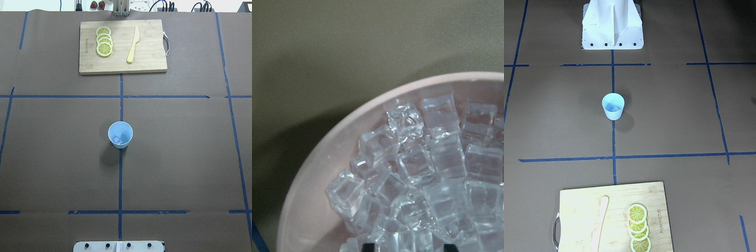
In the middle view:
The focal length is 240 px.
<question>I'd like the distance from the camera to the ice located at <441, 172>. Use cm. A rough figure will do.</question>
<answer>16 cm</answer>
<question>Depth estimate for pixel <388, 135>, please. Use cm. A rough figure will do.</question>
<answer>17 cm</answer>
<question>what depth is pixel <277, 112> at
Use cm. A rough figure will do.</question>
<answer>22 cm</answer>
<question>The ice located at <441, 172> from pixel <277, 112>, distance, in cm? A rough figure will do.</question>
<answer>15 cm</answer>
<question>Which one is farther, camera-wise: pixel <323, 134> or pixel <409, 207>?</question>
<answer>pixel <323, 134></answer>
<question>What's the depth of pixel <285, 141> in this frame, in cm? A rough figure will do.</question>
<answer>22 cm</answer>
